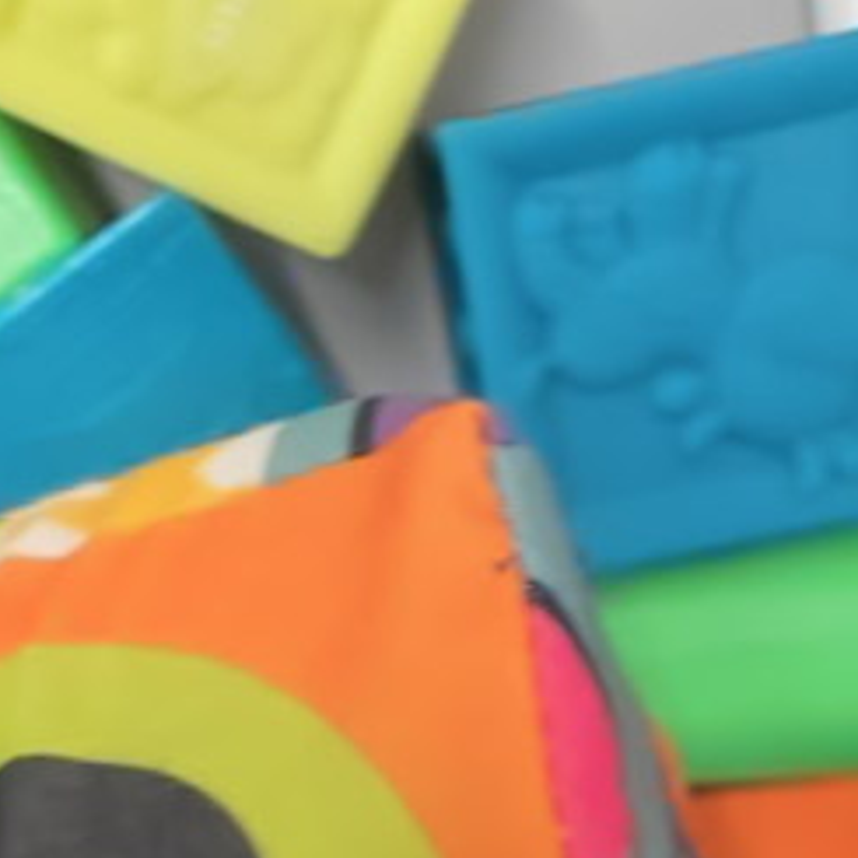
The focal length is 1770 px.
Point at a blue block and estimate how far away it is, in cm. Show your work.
Pixel: (698, 257)
Edge pixels: (664, 75), (763, 541)
Size in the image = √((763 − 664)² + (541 − 75)²) = 476 px
Actual size ≈ 5.5 cm
Depth = focal length × actual size / size in the image = 1770 × 5.5 / 476 = 20.5 cm
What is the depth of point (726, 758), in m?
0.243
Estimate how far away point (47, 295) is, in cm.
19.6
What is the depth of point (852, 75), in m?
0.200
